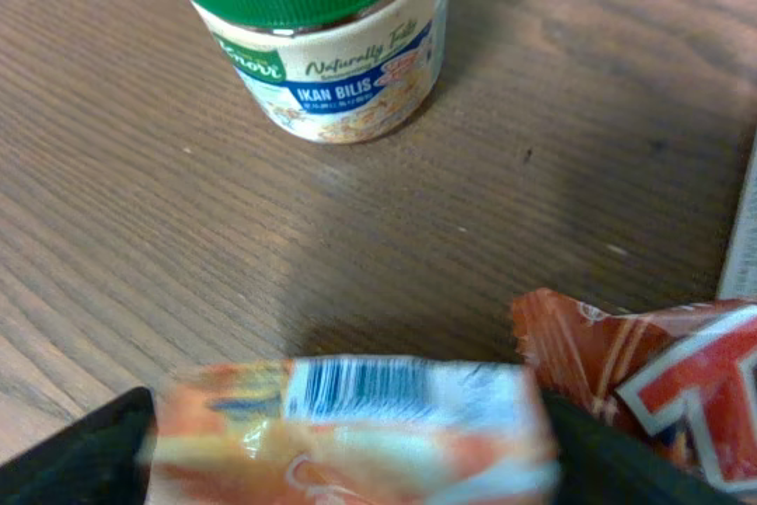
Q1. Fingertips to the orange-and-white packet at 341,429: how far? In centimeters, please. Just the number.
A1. 2.6

